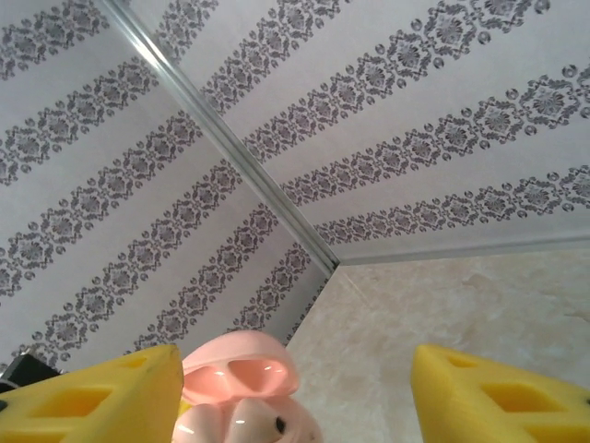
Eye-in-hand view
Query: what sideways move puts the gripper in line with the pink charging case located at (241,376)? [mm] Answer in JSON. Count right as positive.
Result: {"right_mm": -18}
